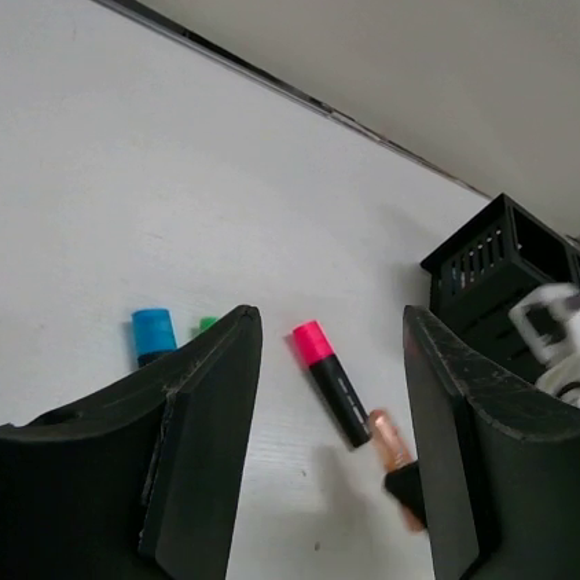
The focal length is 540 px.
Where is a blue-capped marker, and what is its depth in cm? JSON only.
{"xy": [153, 329], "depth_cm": 35.2}
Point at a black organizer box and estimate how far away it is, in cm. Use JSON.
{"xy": [505, 253], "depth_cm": 48.5}
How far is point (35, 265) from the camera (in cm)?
34.5
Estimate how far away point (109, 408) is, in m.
0.078
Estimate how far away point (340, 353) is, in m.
0.461
